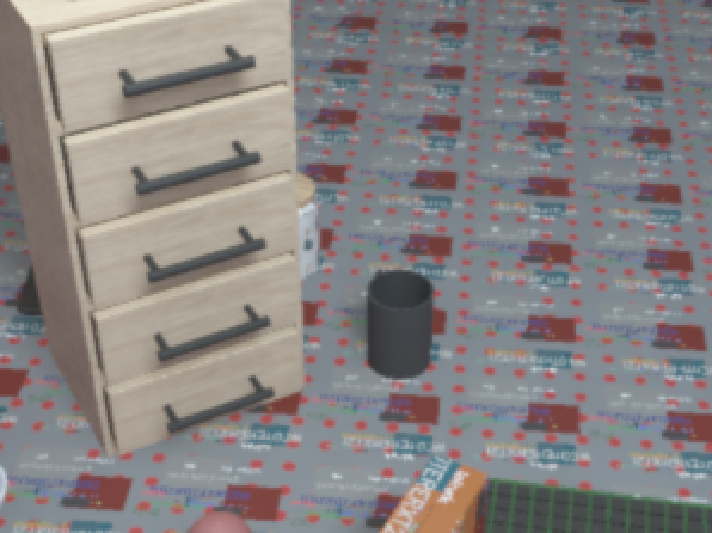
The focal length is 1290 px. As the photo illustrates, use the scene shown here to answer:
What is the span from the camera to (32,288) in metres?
1.557

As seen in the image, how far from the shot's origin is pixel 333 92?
76.93 inches

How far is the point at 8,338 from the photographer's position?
4.905 ft

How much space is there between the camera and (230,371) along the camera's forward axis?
134.3cm

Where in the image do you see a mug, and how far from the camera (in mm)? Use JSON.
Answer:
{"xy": [400, 331], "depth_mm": 1393}

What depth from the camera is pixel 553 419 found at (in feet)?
4.537

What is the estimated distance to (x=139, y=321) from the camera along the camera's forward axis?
1.249 metres

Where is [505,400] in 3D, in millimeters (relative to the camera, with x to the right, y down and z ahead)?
(164, 147, 1408)

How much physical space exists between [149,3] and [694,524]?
0.703 meters

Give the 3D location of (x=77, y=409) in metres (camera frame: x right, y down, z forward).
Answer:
(-0.299, 0.155, 1.399)

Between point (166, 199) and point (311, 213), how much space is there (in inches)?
14.28

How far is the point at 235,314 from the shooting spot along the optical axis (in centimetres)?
130.3

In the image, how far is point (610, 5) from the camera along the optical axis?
7.203 feet
